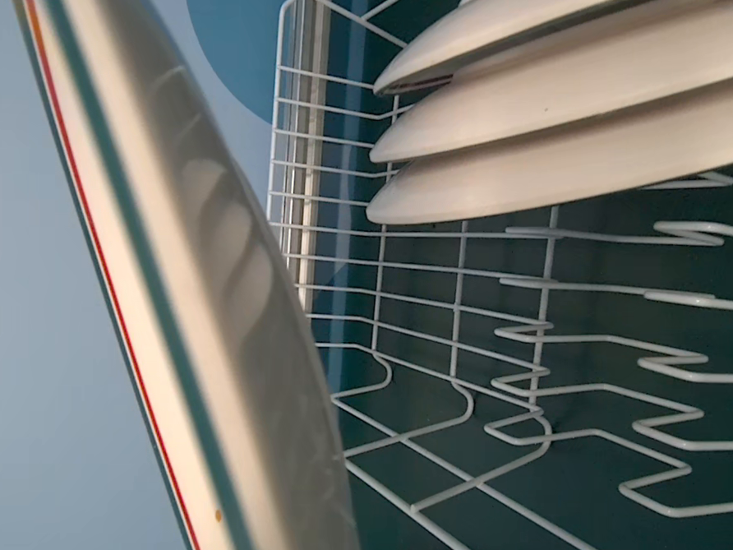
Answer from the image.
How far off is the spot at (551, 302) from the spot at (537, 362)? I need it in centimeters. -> ~3.7 centimeters.
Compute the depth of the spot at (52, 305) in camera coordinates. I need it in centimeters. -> ~45.3 centimeters.
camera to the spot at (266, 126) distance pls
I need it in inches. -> ~21.5 inches.
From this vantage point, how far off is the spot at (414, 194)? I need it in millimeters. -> ~183 millimeters.
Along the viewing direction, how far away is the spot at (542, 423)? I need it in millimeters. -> ~353 millimeters.
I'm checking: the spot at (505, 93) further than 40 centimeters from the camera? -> No.
